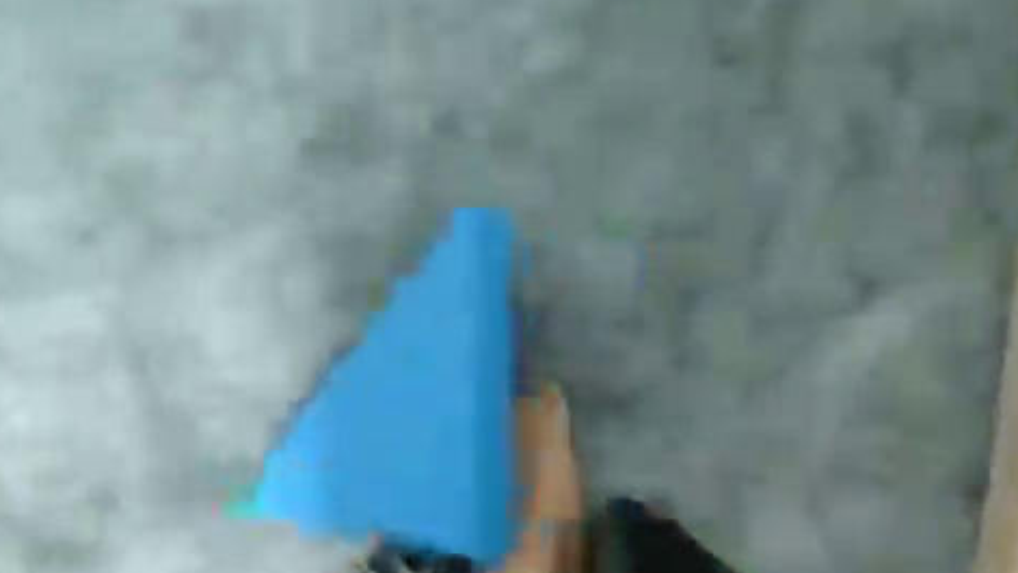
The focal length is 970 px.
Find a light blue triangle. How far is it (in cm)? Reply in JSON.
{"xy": [398, 448], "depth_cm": 10.4}
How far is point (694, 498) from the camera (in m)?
0.12
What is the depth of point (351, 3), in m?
0.09
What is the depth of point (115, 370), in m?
0.11
